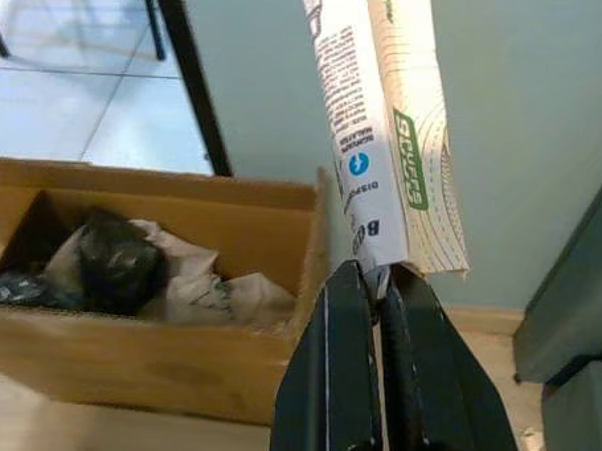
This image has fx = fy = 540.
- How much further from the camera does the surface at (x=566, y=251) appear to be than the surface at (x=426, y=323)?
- My estimate is 0.561 m.
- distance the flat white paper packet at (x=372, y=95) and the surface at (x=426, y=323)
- 0.052 m
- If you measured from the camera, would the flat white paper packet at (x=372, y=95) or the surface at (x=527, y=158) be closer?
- I'd say the flat white paper packet at (x=372, y=95).
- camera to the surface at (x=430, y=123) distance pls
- It's 0.122 m away.
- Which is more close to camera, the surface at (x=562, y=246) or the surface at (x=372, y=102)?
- Should be the surface at (x=372, y=102).
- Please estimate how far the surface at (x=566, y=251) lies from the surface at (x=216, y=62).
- Roughly 0.466 m in a straight line.
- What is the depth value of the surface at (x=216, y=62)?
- 0.483 m from the camera.
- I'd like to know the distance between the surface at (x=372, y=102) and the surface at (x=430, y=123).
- ~0.018 m
